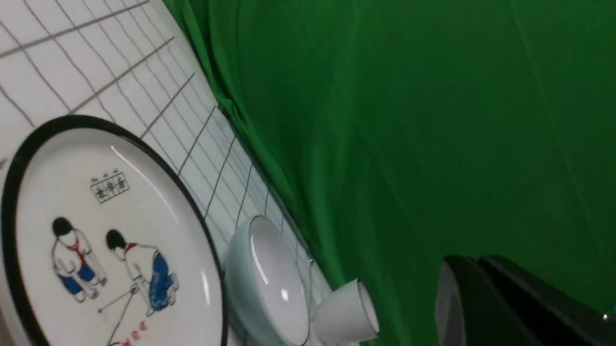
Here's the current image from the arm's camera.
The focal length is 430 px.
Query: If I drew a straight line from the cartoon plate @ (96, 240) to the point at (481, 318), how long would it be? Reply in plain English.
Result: Approximately 230 millimeters.
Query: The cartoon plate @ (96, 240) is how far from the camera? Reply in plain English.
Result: Approximately 256 millimeters.
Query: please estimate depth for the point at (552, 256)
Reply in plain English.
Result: I'd estimate 773 millimeters.
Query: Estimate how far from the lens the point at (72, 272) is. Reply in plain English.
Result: It's roughly 230 millimeters from the lens.
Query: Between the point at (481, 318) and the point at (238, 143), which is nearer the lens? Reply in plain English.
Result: That would be the point at (481, 318).
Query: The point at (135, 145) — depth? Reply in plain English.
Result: It's 309 millimeters away.
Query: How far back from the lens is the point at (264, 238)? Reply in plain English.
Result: That's 442 millimeters.
